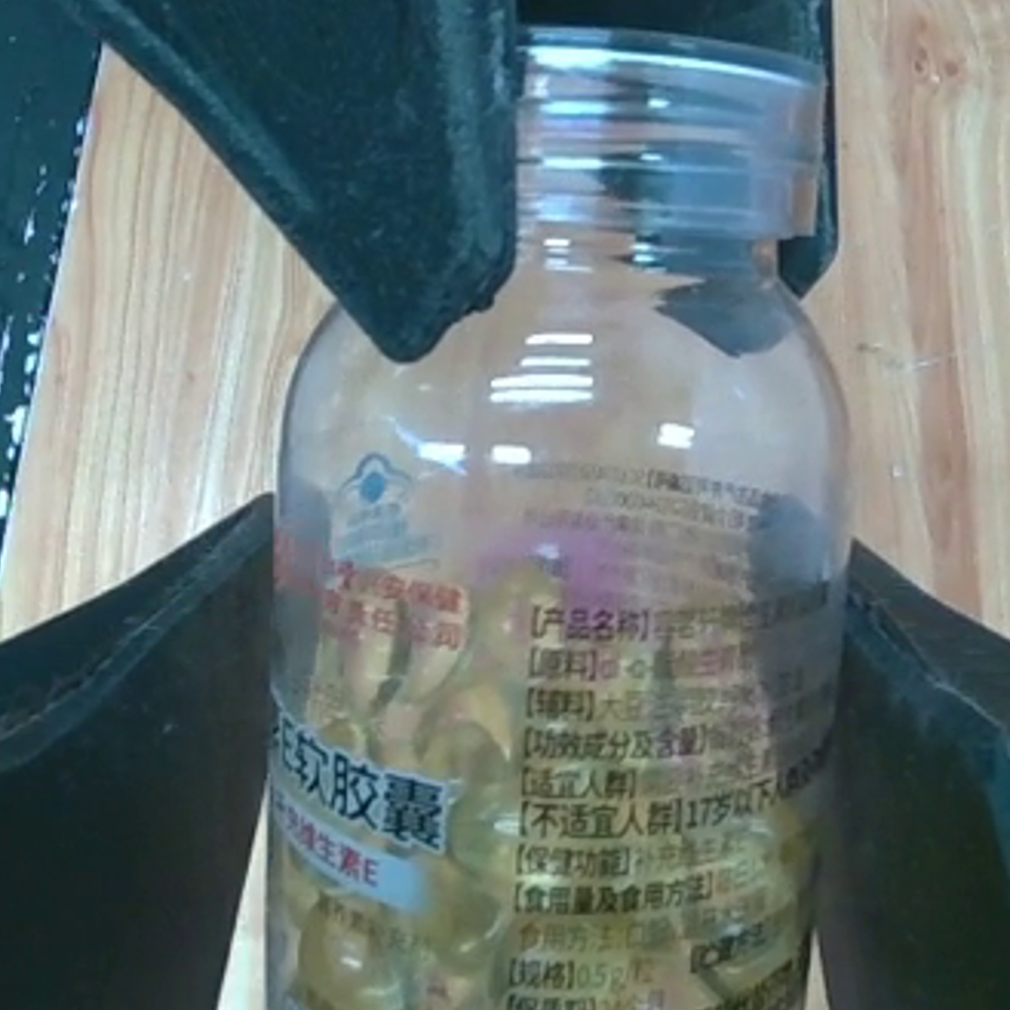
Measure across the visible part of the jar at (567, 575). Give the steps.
Physical span ≈ 4.6 cm
Edge pixels: (278, 569), (843, 582)
Span in the image = sqrt((843 - 278)^2 + (582 - 569)^2) = 565 px
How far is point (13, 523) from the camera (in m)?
0.325
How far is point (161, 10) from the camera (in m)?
0.091
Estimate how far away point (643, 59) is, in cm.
8.7
